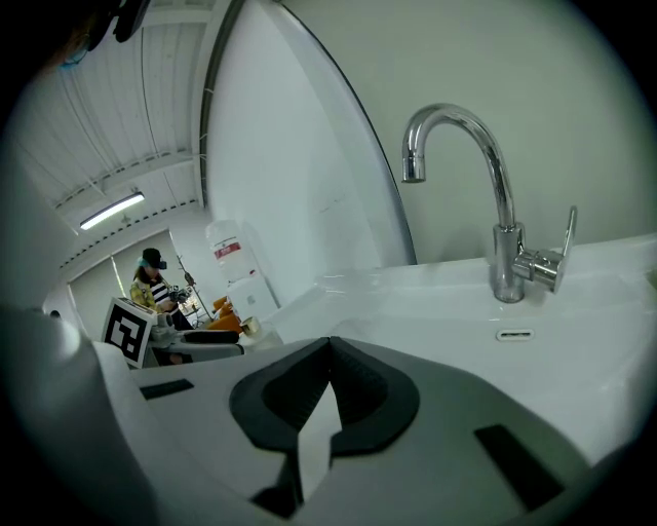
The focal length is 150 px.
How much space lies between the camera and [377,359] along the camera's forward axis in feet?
0.242

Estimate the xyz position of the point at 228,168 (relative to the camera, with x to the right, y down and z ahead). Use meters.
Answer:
(-0.797, -0.734, 0.987)

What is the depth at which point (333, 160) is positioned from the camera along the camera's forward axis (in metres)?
0.344

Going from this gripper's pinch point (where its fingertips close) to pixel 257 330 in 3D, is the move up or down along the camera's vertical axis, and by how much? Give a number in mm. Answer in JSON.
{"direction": "down", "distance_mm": 58}

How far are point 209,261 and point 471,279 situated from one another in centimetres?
435.9

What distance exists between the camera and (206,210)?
3.206 metres

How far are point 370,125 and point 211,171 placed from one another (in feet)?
7.094

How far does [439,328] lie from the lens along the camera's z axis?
20.1cm

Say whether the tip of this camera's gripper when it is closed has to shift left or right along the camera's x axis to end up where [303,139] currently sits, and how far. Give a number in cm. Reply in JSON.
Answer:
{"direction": "left", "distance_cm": 6.9}

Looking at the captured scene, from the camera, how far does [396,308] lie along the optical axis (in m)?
0.285

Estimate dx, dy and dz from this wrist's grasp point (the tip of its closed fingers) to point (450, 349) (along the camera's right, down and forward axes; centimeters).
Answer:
(18.0, 7.3, 6.6)

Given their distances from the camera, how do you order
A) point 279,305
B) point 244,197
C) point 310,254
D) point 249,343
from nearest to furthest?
point 249,343 → point 310,254 → point 244,197 → point 279,305

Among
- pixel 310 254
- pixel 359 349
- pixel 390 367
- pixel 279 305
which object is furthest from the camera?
pixel 279 305

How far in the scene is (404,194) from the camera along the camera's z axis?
39.4 cm

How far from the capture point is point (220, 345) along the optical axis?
6.48 inches

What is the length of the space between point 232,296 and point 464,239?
1295mm

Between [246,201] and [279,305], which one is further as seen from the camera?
[279,305]

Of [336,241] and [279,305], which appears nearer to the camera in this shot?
[336,241]

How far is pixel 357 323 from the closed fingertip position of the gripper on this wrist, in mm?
229

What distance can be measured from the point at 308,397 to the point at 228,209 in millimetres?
1749

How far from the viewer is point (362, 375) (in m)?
0.069

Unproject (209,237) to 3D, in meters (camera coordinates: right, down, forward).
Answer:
(-0.918, -0.187, 1.012)

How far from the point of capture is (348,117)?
0.342 m

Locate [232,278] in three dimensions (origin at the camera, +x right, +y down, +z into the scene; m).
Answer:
(-0.766, 0.132, 1.104)

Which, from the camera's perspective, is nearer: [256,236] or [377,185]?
[377,185]

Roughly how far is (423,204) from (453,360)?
1.206ft

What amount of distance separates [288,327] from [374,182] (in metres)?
0.441
